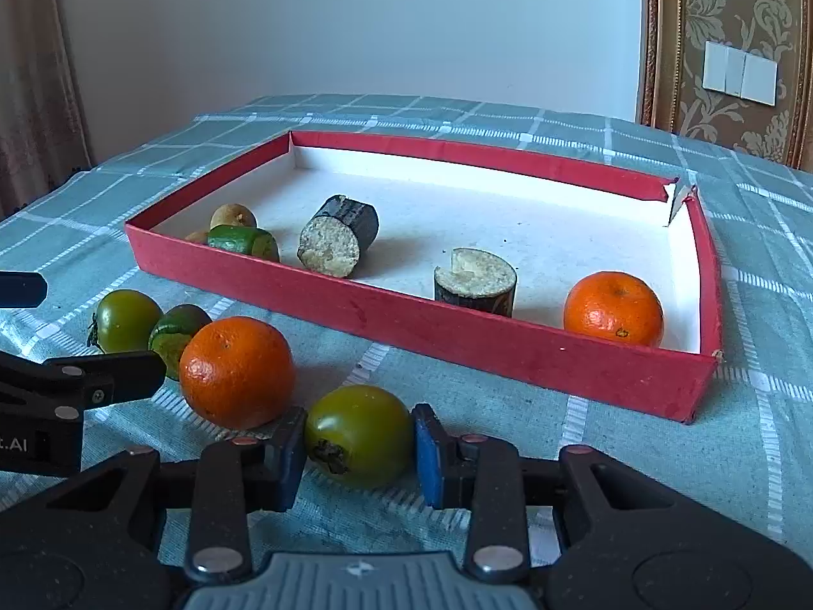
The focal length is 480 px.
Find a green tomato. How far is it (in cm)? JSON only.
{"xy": [358, 433], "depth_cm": 14.0}
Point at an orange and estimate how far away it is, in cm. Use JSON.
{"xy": [237, 373], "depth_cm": 16.4}
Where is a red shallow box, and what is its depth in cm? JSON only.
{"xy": [564, 220], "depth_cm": 29.8}
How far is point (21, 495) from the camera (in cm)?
14.8
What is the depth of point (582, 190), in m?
0.305
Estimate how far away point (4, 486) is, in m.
0.150
